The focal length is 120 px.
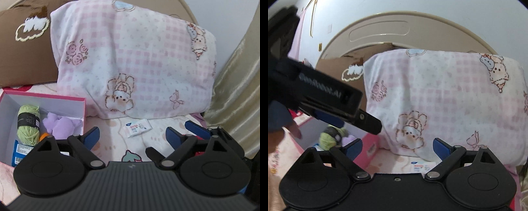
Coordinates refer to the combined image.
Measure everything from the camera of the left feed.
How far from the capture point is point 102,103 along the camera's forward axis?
362 millimetres

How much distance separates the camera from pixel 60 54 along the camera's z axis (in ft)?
1.016

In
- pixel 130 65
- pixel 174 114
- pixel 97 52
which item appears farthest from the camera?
pixel 174 114

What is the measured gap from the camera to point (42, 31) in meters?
0.261

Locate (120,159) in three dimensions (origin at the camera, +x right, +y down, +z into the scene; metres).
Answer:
(-0.032, 0.174, 0.332)

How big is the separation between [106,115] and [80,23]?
11.54 inches

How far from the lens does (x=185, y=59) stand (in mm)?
386

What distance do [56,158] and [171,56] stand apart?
1.324ft

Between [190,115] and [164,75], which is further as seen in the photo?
[190,115]

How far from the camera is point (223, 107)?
69.2cm

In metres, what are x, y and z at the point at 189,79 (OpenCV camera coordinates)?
(0.222, -0.083, 0.421)

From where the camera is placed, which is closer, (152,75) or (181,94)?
(152,75)

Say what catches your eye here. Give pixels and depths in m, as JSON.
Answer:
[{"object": "green yarn ball", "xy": [28, 125], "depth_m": 0.230}, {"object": "gold curtain", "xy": [235, 97], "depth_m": 0.591}, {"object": "white tissue pack", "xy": [137, 128], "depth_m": 0.393}, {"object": "pink box", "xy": [68, 97], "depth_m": 0.286}, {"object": "sheet", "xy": [113, 143], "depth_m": 0.359}, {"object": "purple plush", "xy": [62, 125], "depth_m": 0.301}]

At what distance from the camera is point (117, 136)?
37.7 cm

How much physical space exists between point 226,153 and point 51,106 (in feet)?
1.259

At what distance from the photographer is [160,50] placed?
1.169 ft

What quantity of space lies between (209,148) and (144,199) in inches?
2.56

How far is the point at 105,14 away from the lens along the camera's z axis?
0.271 m
